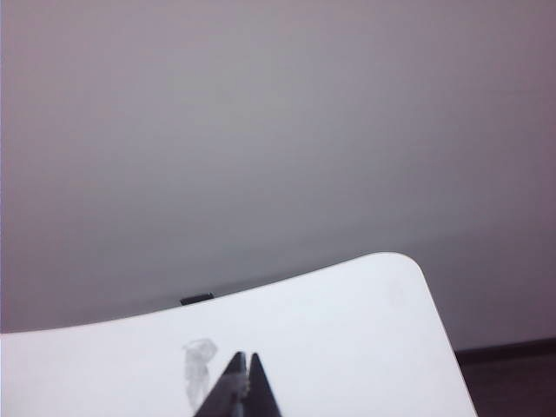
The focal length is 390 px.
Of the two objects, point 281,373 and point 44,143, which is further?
point 44,143

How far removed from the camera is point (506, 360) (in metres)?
1.144

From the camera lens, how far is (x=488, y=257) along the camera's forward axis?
34.90 inches

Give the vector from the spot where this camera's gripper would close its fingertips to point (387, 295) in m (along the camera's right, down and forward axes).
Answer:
(0.128, 0.065, 0.359)

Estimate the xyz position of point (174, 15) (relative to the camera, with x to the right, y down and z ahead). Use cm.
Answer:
(-18.3, -32.3, 66.8)

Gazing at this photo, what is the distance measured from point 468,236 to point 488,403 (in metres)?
0.534

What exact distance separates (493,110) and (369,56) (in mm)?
245

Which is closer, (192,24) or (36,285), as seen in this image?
(192,24)

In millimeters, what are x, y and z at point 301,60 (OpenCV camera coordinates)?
(33, -255, 689)

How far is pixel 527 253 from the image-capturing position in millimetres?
876

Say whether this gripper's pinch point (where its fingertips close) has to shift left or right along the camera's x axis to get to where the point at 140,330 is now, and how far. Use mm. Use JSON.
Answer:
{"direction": "left", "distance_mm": 184}

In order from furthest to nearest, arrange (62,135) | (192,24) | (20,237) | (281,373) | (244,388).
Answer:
(20,237), (62,135), (192,24), (281,373), (244,388)

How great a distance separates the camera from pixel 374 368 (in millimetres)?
382

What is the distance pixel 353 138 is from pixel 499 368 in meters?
0.855

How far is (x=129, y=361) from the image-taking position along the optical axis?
493 millimetres

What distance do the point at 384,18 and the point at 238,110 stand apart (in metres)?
0.294

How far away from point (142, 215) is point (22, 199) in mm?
267

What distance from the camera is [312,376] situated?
395 mm

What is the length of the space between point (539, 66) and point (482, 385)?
0.868 m

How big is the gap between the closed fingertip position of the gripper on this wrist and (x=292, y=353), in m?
0.354

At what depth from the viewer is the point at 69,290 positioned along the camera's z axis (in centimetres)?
101.5

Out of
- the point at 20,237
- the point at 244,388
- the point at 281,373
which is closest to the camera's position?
the point at 244,388

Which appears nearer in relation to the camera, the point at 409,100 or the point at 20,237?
the point at 409,100

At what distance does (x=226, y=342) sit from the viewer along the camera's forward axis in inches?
18.47

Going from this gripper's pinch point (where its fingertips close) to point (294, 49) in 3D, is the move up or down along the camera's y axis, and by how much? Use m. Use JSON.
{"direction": "up", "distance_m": 0.308}

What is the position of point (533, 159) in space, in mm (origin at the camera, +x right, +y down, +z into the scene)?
(477, -91, 754)

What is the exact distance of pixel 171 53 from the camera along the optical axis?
698mm
